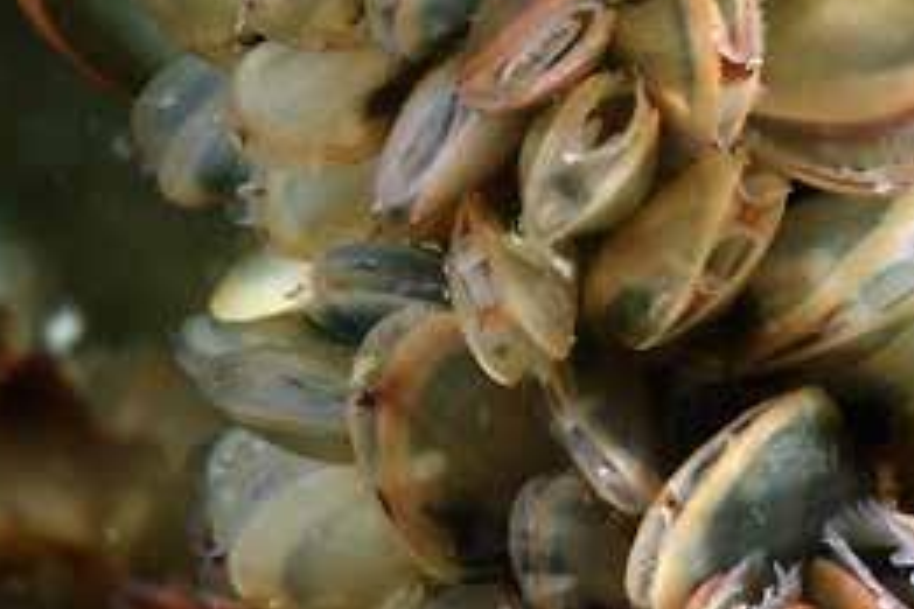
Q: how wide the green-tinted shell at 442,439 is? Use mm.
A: 8 millimeters
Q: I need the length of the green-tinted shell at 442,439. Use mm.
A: 12 millimeters
